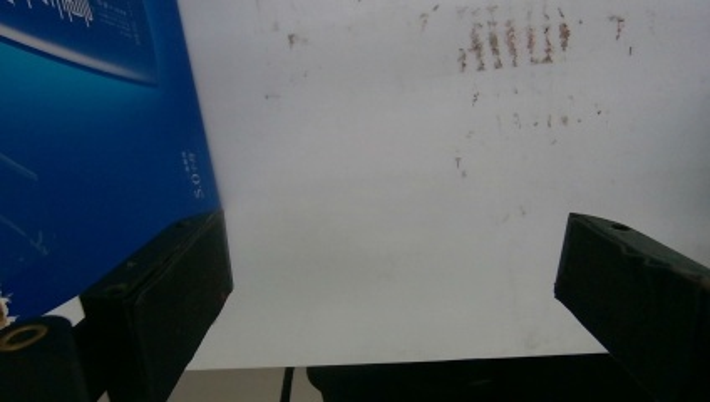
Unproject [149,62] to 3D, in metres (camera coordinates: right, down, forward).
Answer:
(-0.119, -0.081, 0.210)

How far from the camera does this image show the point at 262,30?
0.25m

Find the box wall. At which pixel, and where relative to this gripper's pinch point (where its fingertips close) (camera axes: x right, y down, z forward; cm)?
(92, 143), offset (-12.9, -3.3, 5.1)

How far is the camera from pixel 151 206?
0.651ft

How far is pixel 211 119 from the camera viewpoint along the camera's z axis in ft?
0.87

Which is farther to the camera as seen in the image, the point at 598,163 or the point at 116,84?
the point at 598,163

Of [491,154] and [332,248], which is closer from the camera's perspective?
[491,154]

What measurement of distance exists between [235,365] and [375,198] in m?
0.19

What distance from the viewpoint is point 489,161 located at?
0.26 meters

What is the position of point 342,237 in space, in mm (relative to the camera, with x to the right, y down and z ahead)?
(-9, 28, 279)

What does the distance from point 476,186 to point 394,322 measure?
0.411ft

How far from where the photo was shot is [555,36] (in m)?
0.24

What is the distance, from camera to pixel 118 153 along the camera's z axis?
0.18 metres

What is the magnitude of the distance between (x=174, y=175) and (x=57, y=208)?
0.08 m

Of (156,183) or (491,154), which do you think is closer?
(156,183)

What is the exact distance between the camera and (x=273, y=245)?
28.4 centimetres

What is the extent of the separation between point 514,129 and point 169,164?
8.97 inches

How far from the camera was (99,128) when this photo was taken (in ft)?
0.55
